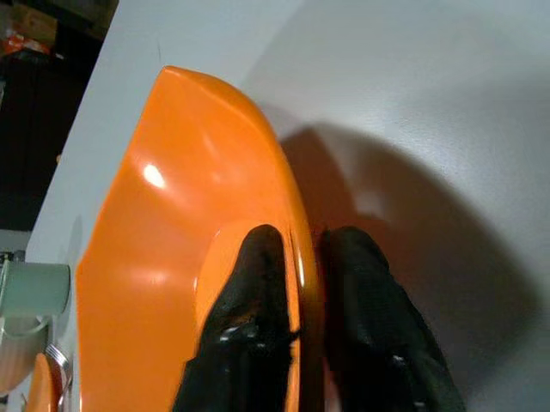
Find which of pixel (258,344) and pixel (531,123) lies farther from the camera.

Pixel (531,123)

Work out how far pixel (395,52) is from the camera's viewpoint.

11.2 centimetres

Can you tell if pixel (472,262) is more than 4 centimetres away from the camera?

Yes

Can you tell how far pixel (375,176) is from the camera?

11.2 centimetres

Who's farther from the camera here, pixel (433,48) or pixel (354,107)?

Pixel (354,107)

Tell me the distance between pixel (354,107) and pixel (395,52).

2.1 centimetres

